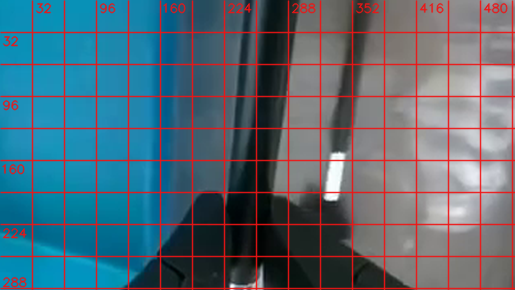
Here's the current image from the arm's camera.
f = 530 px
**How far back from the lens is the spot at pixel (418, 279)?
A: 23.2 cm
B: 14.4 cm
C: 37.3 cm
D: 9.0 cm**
A

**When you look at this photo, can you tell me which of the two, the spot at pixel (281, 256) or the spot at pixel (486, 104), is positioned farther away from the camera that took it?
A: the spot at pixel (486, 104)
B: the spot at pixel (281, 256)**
A

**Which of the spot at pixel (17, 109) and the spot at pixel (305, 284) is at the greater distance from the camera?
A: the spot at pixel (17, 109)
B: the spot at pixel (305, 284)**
A

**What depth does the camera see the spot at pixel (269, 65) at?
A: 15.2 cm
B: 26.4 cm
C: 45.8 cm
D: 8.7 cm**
D

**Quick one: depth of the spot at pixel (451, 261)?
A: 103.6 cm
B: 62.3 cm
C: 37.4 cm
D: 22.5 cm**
D

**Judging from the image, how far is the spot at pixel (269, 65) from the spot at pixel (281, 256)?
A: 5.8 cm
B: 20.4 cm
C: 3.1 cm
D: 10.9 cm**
C

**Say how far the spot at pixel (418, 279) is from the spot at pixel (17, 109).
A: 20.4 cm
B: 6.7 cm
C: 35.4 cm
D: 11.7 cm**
A

